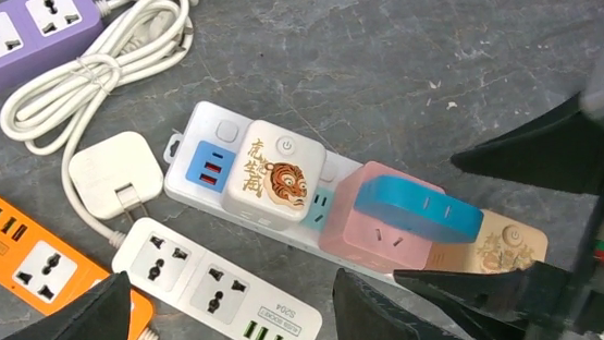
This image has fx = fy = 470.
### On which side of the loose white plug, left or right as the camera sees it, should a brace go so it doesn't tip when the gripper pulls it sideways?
right

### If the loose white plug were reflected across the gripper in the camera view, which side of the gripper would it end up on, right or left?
right

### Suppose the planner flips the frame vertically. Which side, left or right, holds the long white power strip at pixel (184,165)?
left

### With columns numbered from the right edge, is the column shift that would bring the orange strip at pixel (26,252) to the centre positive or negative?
negative

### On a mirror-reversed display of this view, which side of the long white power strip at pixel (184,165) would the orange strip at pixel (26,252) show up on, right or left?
right

